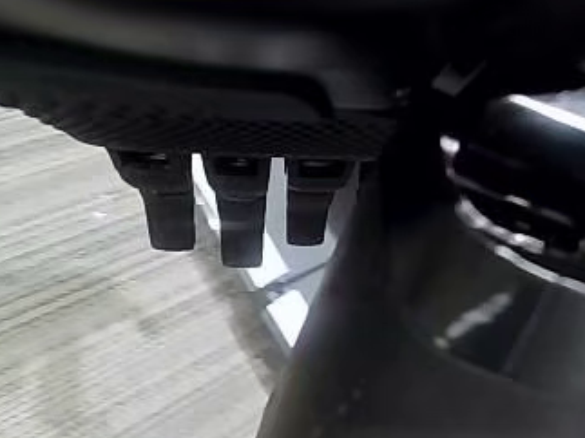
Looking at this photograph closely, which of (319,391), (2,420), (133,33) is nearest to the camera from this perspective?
(133,33)

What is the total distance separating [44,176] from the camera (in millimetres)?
608

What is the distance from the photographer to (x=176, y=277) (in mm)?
615

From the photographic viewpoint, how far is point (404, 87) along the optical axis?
0.066 m

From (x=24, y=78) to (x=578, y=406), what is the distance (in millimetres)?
77

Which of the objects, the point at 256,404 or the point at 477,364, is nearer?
the point at 477,364

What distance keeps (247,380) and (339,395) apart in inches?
21.44

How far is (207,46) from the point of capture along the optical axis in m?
0.058

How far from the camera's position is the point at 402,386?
0.073 metres

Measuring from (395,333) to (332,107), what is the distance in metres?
0.031

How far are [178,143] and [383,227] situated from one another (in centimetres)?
3.2

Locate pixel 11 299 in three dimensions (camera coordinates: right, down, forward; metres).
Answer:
(-0.281, 0.081, 0.552)

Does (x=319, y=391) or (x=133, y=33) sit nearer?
(x=133, y=33)

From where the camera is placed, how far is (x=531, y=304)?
6.4cm

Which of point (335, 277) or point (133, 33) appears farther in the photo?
point (335, 277)

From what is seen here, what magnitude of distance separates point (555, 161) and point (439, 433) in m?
0.039

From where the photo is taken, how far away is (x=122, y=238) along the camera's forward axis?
61.2 centimetres

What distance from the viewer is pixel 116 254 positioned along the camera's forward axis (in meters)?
0.602

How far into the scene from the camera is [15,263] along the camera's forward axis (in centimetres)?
56.5

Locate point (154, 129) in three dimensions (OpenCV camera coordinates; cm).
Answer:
(-1.9, -1.2, 7.6)

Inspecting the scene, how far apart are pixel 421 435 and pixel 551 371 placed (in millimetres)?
19

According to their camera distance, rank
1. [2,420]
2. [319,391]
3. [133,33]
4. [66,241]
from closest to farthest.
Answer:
[133,33]
[319,391]
[2,420]
[66,241]

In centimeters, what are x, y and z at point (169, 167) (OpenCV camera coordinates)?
(-2.5, -1.0, 11.4)
